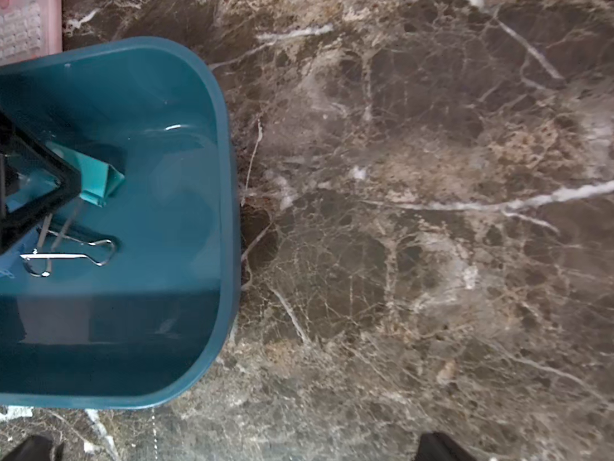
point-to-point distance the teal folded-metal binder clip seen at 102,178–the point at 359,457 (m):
0.21
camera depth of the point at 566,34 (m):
0.23
